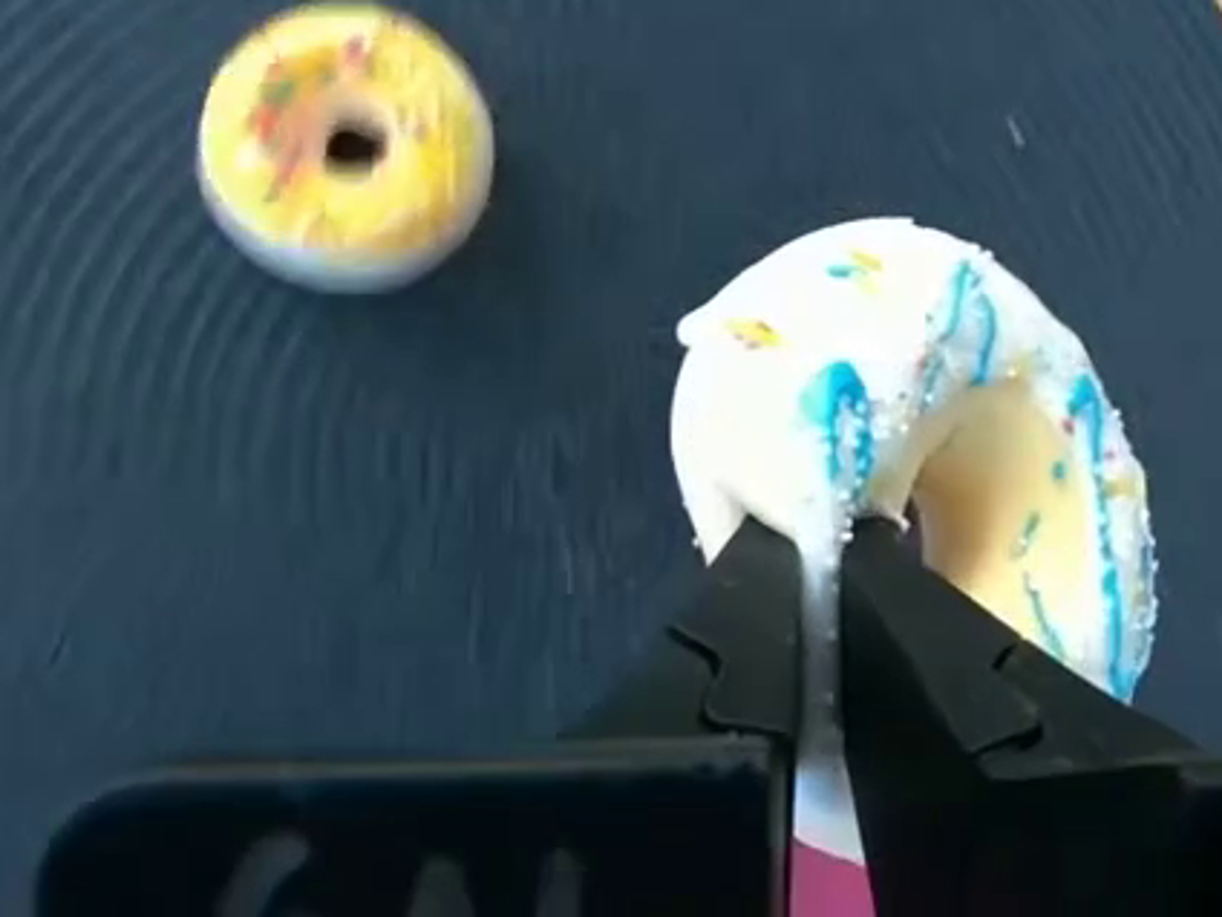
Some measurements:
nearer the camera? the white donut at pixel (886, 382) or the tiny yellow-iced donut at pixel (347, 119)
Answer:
When the white donut at pixel (886, 382) and the tiny yellow-iced donut at pixel (347, 119) are compared by distance to the camera, the closer is the white donut.
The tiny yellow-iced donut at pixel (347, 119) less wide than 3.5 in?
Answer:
yep
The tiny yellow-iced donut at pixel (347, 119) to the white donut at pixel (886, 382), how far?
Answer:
The direct distance between the tiny yellow-iced donut at pixel (347, 119) and the white donut at pixel (886, 382) works out to 4.7 in.
